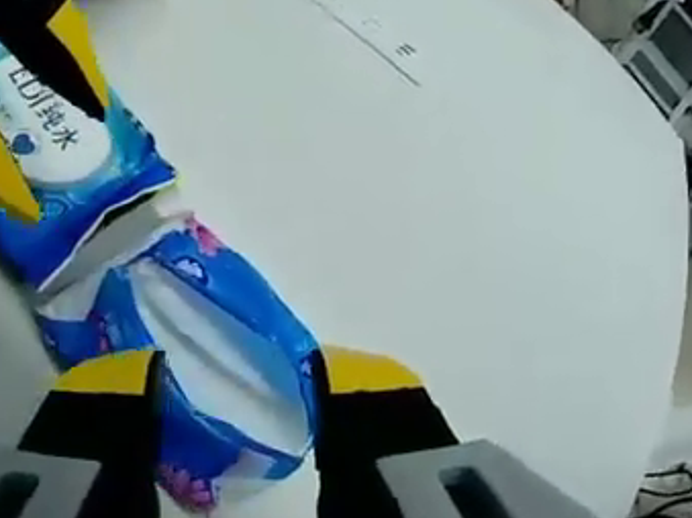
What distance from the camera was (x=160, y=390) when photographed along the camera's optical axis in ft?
0.309

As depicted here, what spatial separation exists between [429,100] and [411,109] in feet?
0.098

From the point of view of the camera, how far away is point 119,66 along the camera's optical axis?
26.2cm

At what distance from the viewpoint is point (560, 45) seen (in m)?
0.590

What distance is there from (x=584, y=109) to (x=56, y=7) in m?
0.615

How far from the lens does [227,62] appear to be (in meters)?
0.302

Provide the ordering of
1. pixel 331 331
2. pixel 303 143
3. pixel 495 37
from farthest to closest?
pixel 495 37
pixel 303 143
pixel 331 331

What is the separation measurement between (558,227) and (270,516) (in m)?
0.333

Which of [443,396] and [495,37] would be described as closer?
[443,396]

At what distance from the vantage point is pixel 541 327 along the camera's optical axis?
318mm

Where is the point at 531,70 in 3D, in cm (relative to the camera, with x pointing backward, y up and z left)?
(-49.4, 22.6, -26.0)

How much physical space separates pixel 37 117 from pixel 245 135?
5.55 inches

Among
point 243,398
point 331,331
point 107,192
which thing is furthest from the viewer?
point 331,331

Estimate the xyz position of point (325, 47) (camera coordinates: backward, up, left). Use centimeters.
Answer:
(-35.2, 18.7, 1.2)

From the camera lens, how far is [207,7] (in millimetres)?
321

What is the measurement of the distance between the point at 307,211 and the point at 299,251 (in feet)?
0.099

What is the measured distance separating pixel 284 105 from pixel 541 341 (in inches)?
10.80

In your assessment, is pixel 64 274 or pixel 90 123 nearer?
pixel 64 274

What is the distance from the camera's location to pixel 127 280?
0.544 ft

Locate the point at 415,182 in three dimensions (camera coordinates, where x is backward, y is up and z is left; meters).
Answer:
(-0.323, 0.056, -0.054)

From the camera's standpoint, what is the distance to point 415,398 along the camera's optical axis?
91 millimetres

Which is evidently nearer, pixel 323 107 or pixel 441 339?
pixel 441 339

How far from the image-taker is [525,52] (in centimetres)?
51.5
